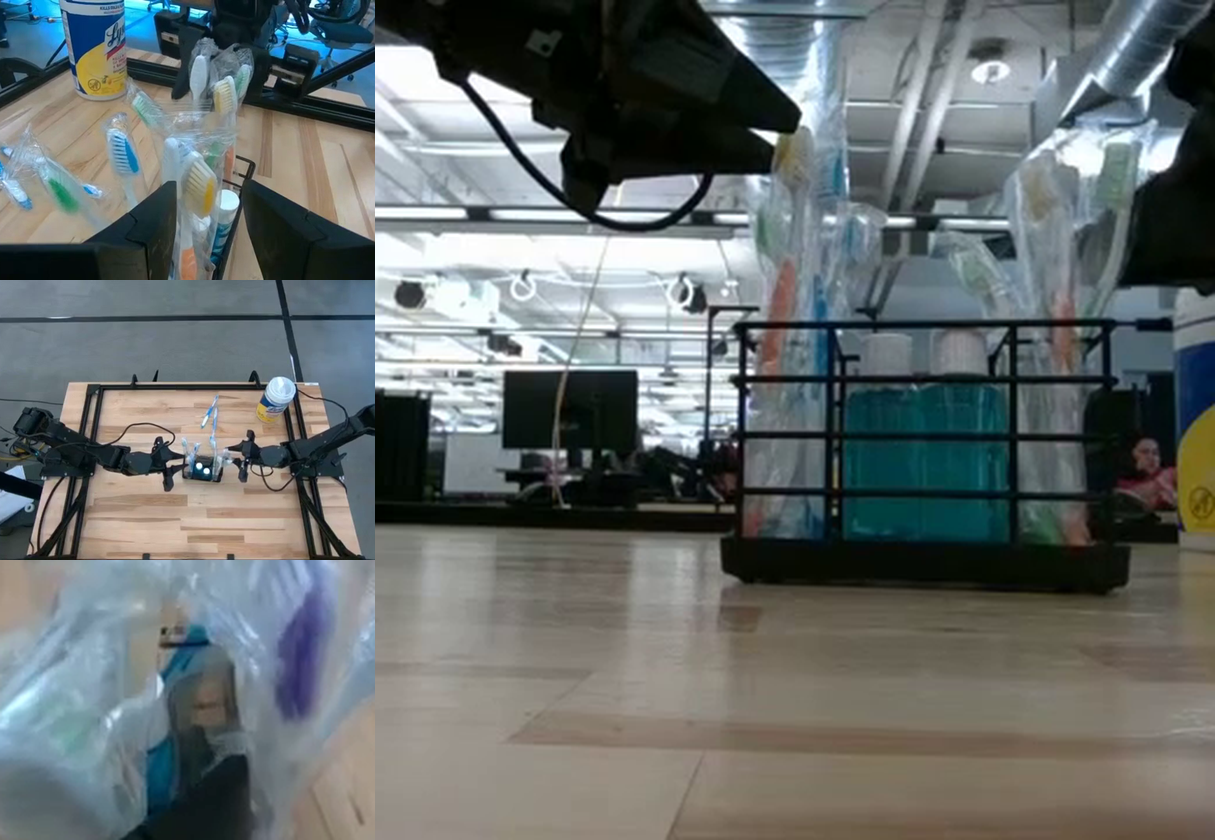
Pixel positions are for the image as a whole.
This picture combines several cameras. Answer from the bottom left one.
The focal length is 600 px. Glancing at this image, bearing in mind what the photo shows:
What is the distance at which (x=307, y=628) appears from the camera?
0.11m

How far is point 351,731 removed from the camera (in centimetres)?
31.5

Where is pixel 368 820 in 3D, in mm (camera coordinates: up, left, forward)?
(-57, -85, 274)

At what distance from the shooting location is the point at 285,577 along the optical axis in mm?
107

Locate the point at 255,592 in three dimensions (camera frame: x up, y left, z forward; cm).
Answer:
(2.0, -1.3, 11.1)

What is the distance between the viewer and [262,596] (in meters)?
0.11

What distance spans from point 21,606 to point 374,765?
263mm

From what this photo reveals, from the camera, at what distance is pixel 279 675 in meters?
0.11

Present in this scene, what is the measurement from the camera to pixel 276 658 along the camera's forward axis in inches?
4.29

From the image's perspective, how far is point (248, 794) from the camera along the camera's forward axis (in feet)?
0.32

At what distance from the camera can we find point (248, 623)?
11.1cm
